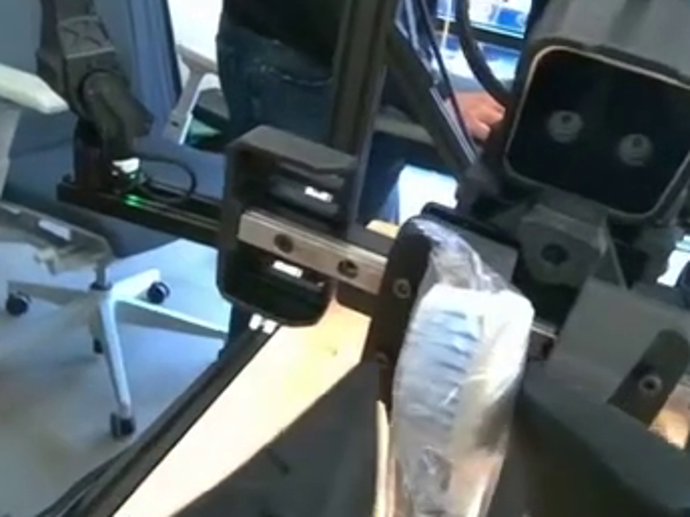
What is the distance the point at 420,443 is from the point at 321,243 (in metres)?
0.093

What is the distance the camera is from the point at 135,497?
1.147 feet

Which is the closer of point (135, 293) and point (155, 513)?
point (155, 513)

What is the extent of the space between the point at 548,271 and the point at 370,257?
48 mm

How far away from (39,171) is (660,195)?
142.9cm

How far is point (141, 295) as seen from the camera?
6.652 ft

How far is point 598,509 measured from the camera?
69 mm

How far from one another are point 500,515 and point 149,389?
169.2 cm

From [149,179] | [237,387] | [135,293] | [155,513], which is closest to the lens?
[155,513]

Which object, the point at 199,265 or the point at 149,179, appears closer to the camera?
the point at 149,179

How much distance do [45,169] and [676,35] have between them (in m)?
1.439

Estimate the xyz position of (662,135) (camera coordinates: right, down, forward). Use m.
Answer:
(0.074, -0.029, 0.147)

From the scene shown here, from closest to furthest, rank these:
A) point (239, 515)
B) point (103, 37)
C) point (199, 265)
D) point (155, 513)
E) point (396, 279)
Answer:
1. point (239, 515)
2. point (396, 279)
3. point (155, 513)
4. point (103, 37)
5. point (199, 265)

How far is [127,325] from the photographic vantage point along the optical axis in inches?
76.43

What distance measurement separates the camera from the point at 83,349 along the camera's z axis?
1.816 metres

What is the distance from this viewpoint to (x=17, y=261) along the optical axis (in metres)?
2.185

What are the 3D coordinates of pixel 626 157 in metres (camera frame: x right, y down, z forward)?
(0.069, -0.025, 0.156)

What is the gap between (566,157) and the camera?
16.3 centimetres

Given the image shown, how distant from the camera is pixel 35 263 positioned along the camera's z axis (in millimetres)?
2192

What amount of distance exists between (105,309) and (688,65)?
1.741 metres

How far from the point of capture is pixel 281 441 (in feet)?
0.248

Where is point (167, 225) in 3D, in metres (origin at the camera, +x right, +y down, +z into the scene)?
(-0.174, -0.032, 0.657)

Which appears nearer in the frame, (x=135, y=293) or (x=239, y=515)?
(x=239, y=515)
